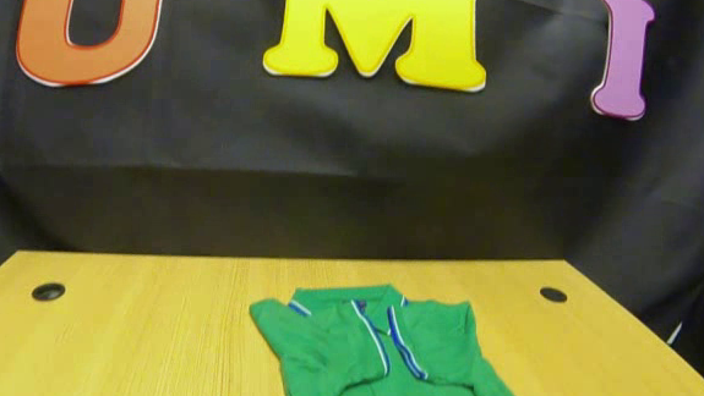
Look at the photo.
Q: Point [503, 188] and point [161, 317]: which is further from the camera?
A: Point [503, 188]
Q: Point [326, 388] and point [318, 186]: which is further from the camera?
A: Point [318, 186]
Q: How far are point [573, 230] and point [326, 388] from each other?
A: 55.9 centimeters
